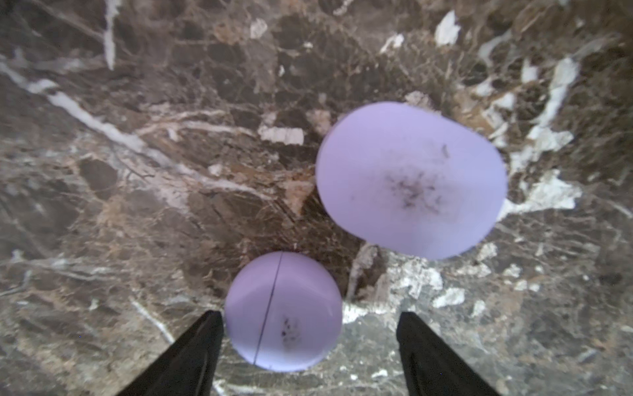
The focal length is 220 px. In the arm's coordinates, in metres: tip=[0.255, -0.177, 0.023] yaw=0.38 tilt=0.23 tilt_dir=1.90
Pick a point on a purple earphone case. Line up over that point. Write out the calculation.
Purple earphone case: at (284, 312)
Where the gripper would land: (309, 323)
Offset right in the picture ~ -0.009 m
Offset up in the picture ~ 0.012 m
Picture right, in the arm's axes = (cos(yaw), sin(yaw)) = (cos(0.38), sin(0.38)) = (0.929, 0.371)
Picture up, in the arm's axes = (-sin(yaw), cos(yaw)) = (-0.371, 0.929)
Move = offset right * picture right + offset up * picture up = -0.009 * (0.929, 0.371) + 0.012 * (-0.371, 0.929) = (-0.013, 0.008) m
Goal = tip + move = (0.255, -0.177) + (-0.013, 0.008) = (0.242, -0.169) m
Distance to move = sqrt((-0.013)**2 + 0.008**2) = 0.015 m
Lined up before moving (within 0.02 m)? 0.015 < 0.02, so yes
